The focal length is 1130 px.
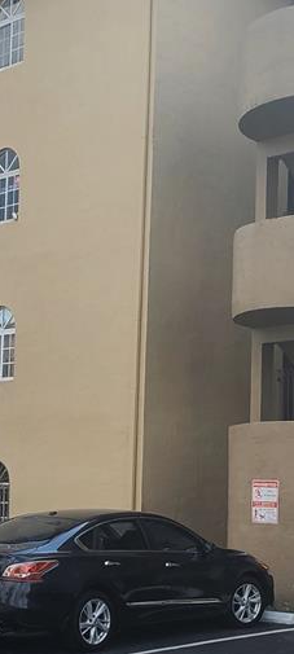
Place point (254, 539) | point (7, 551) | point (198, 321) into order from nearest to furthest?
1. point (7, 551)
2. point (254, 539)
3. point (198, 321)

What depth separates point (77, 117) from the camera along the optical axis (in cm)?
1958

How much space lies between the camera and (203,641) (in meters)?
12.1

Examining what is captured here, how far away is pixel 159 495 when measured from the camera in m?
17.7

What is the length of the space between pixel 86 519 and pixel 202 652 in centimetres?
183

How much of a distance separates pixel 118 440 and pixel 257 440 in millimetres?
2593

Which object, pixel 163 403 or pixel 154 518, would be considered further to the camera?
pixel 163 403

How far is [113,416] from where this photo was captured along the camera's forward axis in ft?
58.6

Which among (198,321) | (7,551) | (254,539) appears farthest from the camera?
(198,321)

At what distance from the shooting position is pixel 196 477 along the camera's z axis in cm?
1843

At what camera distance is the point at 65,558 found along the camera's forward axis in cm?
1097

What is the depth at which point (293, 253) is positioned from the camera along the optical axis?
1618 cm

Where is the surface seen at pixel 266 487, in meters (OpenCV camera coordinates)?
(1.68, 2.26, 15.81)

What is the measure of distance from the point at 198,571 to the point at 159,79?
8853mm

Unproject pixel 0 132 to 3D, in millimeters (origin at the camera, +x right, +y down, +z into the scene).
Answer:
(-2653, -3490, 21156)

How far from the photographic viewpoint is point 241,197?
65.7ft

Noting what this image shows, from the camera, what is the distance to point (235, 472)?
54.0ft

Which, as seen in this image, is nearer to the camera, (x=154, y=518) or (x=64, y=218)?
(x=154, y=518)

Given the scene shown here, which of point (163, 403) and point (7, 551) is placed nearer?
point (7, 551)

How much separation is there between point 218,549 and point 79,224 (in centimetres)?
758

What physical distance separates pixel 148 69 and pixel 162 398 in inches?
205

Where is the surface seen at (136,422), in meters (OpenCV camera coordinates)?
(-0.16, 1.48, 17.49)

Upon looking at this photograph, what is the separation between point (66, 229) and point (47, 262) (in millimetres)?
681
